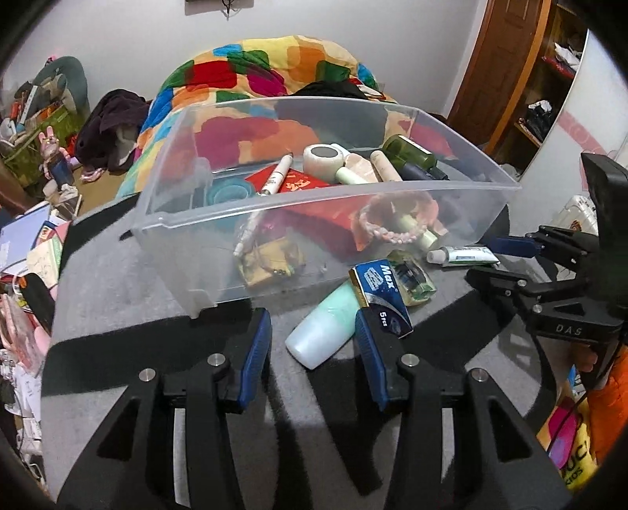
Prompt: Quick one: depth of the colourful quilt at x=255, y=59, in centimetres? A rough figure will do. Format: JSON
Response: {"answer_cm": 57}

Prompt: the depth at the pale mint bottle at x=322, y=330, in centimetres? A rough figure will do. Format: JSON
Response: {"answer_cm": 12}

Prompt: For pixel x=249, y=365 and the green flower tin at x=412, y=277, which is farther from the camera? Format: JSON
Response: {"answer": "green flower tin at x=412, y=277"}

Prompt: Let me know the depth of the white tube at x=463, y=256. I need it in centimetres. A rough figure will do. Format: JSON
Response: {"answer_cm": 16}

